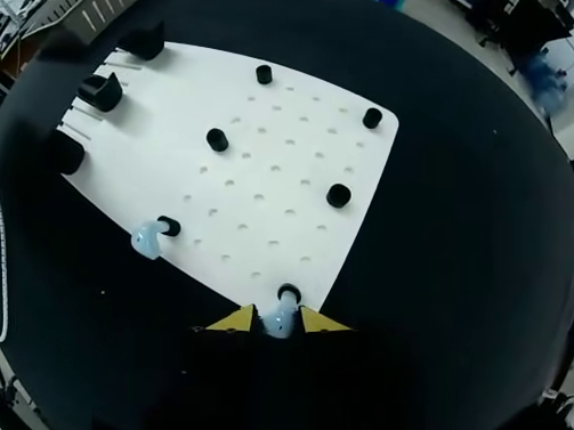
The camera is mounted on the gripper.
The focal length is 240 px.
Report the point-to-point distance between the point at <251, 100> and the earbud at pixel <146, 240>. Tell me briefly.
Roughly 11.2 cm.

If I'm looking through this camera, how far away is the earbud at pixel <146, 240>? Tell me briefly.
10.3 cm.

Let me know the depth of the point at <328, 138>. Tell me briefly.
14.6 cm.

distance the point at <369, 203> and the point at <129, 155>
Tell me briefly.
approx 16.9 cm

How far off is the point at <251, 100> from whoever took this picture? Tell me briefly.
It's about 15.1 cm away.

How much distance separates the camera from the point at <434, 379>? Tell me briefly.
The depth is 12.3 cm.

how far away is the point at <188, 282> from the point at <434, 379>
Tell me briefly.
They're about 19.1 cm apart.

